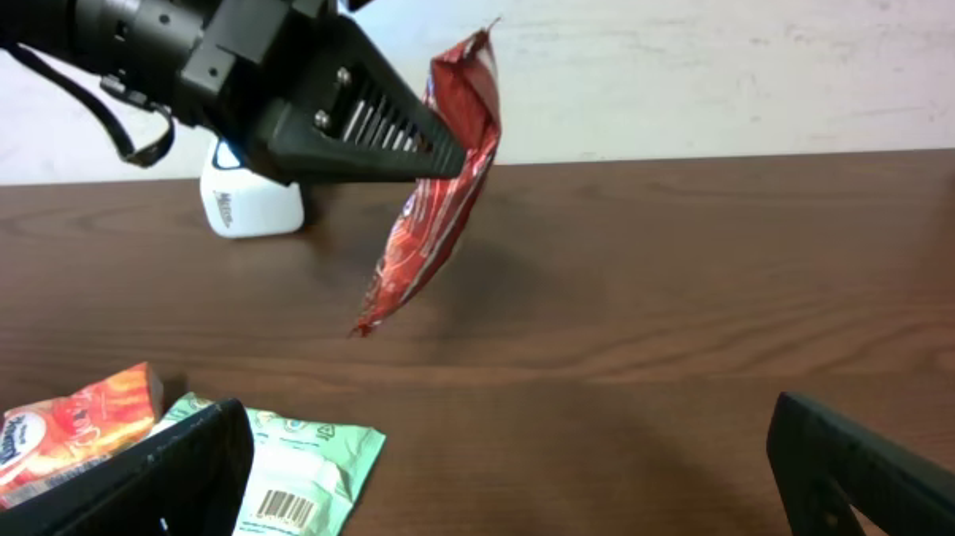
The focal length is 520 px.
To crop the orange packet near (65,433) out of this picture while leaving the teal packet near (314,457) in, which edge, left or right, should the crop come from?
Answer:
left
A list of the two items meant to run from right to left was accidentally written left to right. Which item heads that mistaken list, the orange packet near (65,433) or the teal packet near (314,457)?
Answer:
the orange packet
